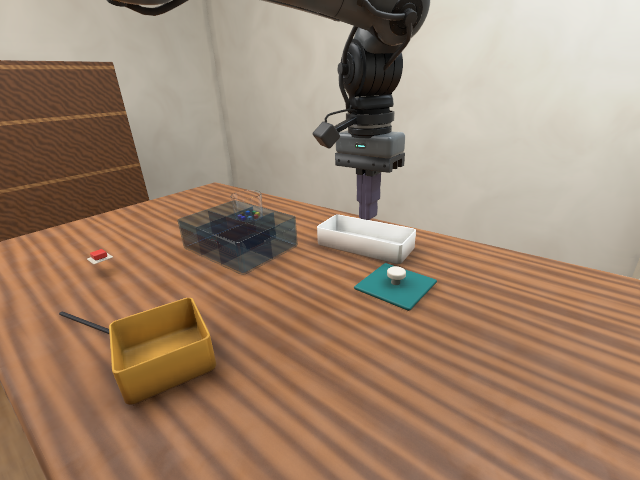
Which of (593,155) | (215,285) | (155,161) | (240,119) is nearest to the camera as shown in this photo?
(215,285)

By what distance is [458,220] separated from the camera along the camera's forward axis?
224.2 centimetres

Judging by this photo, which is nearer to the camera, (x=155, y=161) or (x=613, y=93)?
(x=613, y=93)

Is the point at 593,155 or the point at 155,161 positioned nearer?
the point at 593,155

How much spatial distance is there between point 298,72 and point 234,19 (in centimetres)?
81.4

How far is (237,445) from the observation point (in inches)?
15.09

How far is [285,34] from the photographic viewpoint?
2.580 meters

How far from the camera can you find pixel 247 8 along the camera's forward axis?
271.9cm

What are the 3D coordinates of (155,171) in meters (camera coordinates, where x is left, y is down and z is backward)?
(1.458, -0.607, -2.991)

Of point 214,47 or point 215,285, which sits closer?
point 215,285

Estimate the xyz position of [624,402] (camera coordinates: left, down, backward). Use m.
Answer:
(-0.373, 0.199, -0.413)

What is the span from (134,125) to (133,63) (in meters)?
0.467

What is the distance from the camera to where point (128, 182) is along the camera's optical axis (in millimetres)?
2198

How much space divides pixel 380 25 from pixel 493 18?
6.029 ft

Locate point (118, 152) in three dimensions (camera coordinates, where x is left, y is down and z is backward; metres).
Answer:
(1.261, -0.548, -2.111)

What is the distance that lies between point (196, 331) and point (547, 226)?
2.045 meters

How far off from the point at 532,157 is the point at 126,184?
245.1 centimetres

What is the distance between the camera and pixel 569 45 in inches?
63.05

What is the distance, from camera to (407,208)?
244.9 centimetres

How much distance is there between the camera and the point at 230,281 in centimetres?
70.7

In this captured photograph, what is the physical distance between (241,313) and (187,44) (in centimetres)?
314.6

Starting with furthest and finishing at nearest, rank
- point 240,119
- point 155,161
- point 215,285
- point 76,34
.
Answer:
point 240,119
point 155,161
point 76,34
point 215,285

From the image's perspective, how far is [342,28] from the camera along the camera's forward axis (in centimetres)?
227.7
